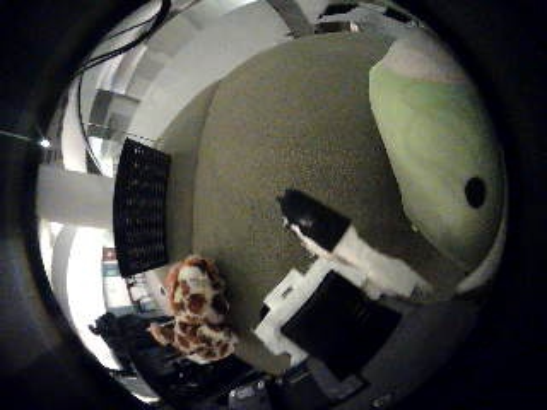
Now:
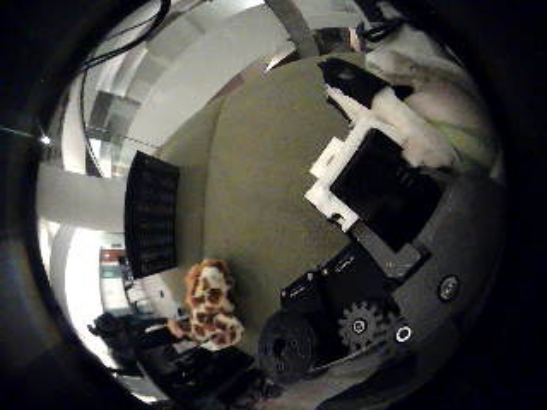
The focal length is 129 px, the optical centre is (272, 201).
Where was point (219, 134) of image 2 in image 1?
[211, 118]
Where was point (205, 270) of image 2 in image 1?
[185, 271]
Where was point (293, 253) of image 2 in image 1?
[293, 252]
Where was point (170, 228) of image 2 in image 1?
[160, 222]
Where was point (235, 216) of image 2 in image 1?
[224, 206]
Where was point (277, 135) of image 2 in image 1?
[274, 111]
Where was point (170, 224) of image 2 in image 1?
[160, 218]
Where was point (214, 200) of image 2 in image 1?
[203, 190]
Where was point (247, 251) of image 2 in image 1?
[237, 249]
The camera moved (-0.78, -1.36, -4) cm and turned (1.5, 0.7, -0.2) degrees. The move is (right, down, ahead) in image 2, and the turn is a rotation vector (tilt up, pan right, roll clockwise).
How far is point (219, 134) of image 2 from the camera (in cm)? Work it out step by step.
Match in image 1: (211, 118)
Lens distortion: too large to triangulate
Depth ≈ 28.3 cm
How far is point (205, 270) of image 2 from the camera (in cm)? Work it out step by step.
Match in image 1: (185, 271)
Lens distortion: too large to triangulate
Depth ≈ 15.1 cm
